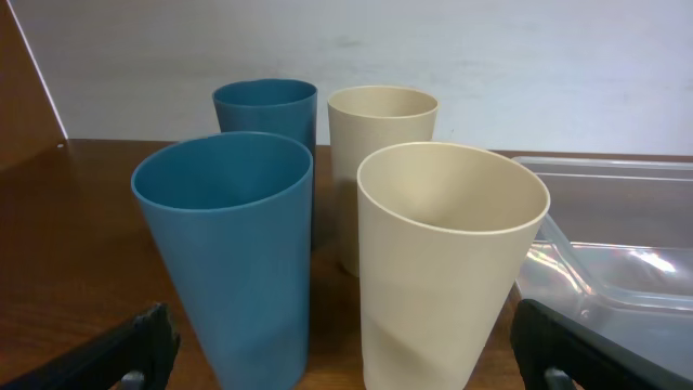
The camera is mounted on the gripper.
Operator: Along the gripper's pointing direction, would the blue cup at pixel (222, 191) lie beyond a 30 centimetres advance?
Robot: nope
Operator: Where's the blue cup at pixel (222, 191) relative to the claw, left or right?
Robot: left
